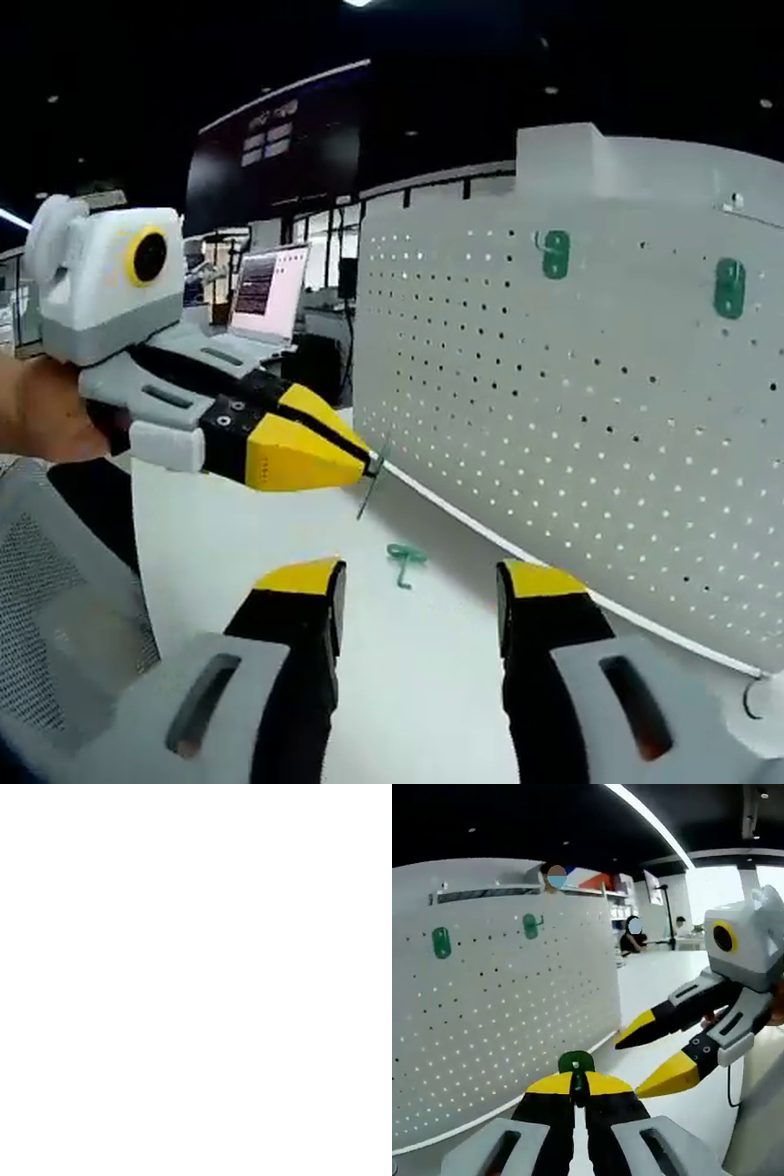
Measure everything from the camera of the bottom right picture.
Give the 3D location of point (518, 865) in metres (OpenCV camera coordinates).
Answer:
(-1.135, -1.947, 2.701)

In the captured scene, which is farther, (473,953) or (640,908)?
(640,908)

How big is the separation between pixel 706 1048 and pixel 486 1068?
312 millimetres

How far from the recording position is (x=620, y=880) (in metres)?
4.302

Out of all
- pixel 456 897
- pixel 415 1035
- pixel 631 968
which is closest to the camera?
pixel 415 1035

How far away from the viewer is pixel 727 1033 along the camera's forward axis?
4.38 inches

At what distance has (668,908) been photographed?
1887mm

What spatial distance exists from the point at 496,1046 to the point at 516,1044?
0.039m

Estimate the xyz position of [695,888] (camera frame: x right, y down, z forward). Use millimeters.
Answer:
(2944, -2468, 4223)

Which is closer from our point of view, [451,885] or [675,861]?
[451,885]

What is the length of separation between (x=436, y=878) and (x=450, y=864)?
0.314 meters

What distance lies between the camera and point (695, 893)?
4.251 metres

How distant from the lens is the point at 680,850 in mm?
3024

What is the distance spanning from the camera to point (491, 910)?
26.1cm

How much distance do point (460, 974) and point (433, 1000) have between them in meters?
0.057

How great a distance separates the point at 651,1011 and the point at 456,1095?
32.3 cm

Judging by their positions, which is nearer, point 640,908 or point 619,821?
point 619,821

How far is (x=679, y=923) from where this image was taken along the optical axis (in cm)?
428.7

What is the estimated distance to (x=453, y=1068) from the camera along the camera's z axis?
22.3 cm

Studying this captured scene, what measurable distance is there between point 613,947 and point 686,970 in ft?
2.564

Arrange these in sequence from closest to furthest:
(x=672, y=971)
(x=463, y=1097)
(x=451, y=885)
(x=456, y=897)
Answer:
(x=463, y=1097) → (x=672, y=971) → (x=456, y=897) → (x=451, y=885)

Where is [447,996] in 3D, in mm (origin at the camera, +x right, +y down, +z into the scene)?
(-197, 23, 221)

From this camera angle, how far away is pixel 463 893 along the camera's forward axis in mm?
1801
